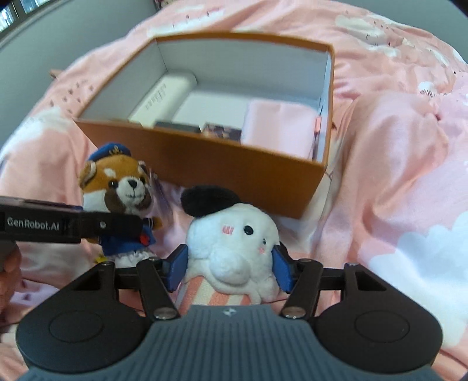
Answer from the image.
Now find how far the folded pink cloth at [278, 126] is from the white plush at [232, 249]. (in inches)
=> 7 in.
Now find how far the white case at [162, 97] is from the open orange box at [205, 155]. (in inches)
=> 9 in.
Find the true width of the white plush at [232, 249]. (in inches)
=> 2 in.
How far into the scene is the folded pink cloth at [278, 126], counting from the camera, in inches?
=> 10 in.
